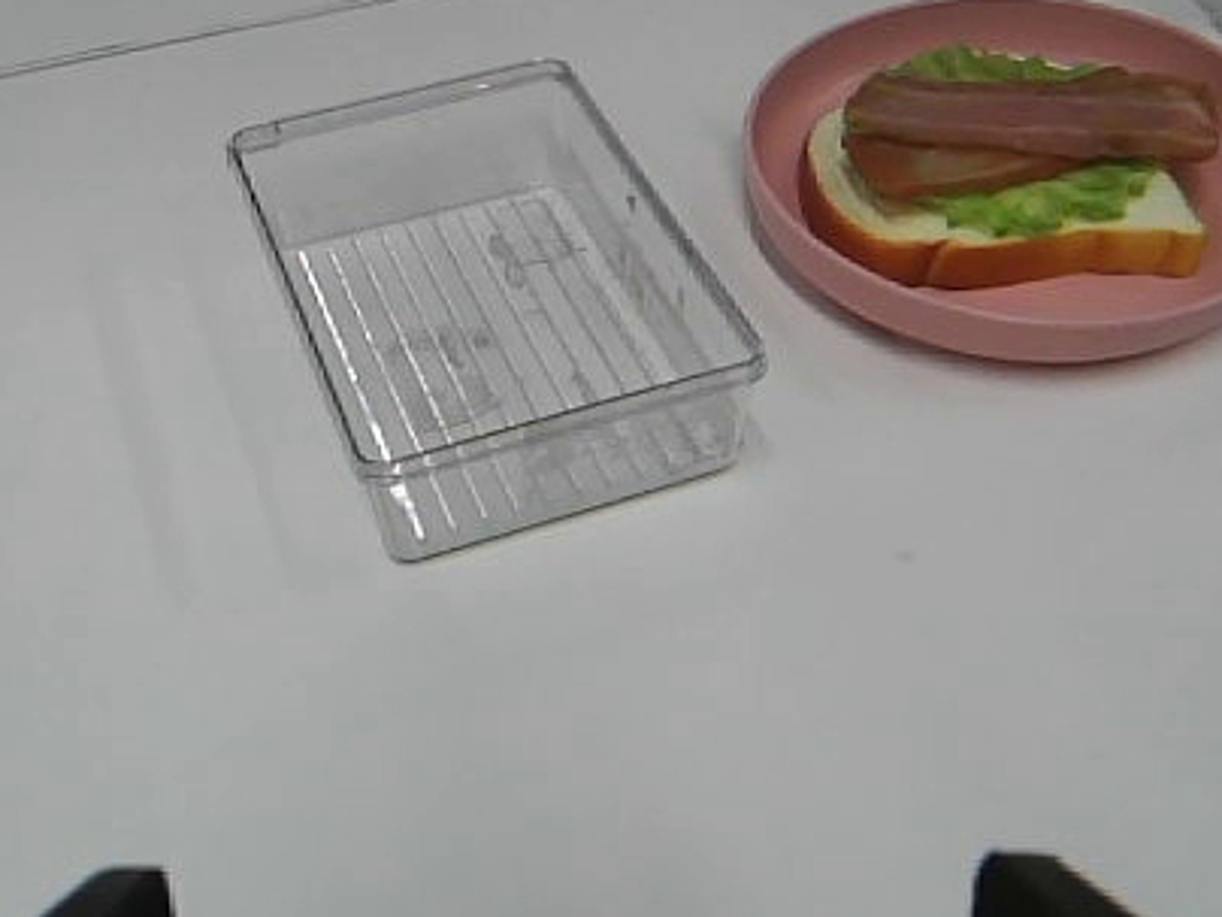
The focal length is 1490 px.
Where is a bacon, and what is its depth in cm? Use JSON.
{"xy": [1111, 110], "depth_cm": 56.2}
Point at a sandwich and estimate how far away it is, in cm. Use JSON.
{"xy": [978, 167], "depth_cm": 54.7}
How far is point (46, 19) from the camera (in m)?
0.70
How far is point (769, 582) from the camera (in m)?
0.47
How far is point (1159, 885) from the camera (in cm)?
39.5
